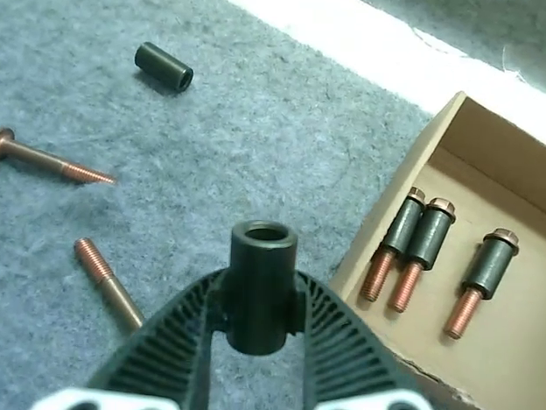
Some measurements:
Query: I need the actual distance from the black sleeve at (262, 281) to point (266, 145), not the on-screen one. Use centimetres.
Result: 16.4 centimetres
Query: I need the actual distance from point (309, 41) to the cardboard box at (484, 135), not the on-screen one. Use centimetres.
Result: 14.2 centimetres
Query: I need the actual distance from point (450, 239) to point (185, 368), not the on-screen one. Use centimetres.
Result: 21.4 centimetres
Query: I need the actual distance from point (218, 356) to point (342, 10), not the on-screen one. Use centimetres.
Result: 27.0 centimetres
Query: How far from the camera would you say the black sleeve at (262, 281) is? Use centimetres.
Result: 10.8 centimetres
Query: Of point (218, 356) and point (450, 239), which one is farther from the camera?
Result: Point (450, 239)
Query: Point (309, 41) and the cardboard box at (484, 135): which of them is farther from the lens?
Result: Point (309, 41)
